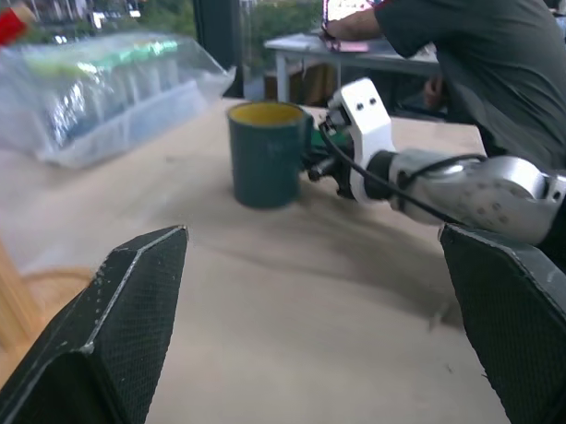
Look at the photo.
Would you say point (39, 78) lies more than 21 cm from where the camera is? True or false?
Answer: True.
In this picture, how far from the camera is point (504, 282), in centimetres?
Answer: Roughly 7.3 cm.
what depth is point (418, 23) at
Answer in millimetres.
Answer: Roughly 943 mm.
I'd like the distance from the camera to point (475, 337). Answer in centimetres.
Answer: Roughly 8.2 cm.
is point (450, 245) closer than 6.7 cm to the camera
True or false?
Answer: False.
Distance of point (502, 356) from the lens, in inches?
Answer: Roughly 2.9 in.
